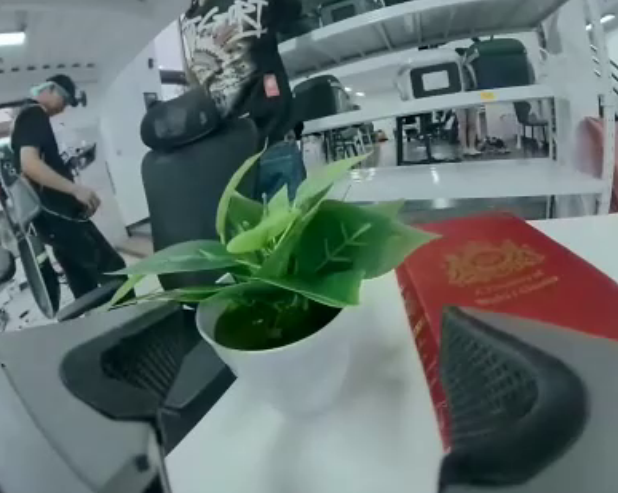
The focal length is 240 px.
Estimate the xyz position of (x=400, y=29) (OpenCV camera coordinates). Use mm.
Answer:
(485, -1075, 868)

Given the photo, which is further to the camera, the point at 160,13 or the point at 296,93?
the point at 160,13

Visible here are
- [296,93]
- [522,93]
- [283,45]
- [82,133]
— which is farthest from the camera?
[82,133]

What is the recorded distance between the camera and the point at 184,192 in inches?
26.00

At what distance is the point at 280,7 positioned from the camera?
2.096ft

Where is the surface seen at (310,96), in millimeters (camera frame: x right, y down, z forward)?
(12, -833, 1176)

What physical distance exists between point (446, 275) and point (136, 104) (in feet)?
15.835

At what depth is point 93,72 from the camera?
2.325m

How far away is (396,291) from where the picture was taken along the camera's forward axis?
0.989 ft

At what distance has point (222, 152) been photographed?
575 millimetres

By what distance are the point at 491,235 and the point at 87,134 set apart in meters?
4.600

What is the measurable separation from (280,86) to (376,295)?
77.0 cm

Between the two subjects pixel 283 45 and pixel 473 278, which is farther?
pixel 283 45

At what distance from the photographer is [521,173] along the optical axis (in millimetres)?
1076

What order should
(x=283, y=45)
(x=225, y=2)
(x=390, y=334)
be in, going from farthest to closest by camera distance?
(x=283, y=45) → (x=225, y=2) → (x=390, y=334)

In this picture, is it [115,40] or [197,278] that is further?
[115,40]

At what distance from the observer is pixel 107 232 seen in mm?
3211

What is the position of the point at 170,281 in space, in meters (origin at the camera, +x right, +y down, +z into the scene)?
(-0.500, 0.145, 0.825)

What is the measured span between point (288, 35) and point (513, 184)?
147.1 cm

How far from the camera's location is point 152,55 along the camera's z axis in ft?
9.892

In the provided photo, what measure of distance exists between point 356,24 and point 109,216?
13.830ft

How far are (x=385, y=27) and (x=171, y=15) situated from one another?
2614 millimetres

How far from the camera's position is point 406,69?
0.905m
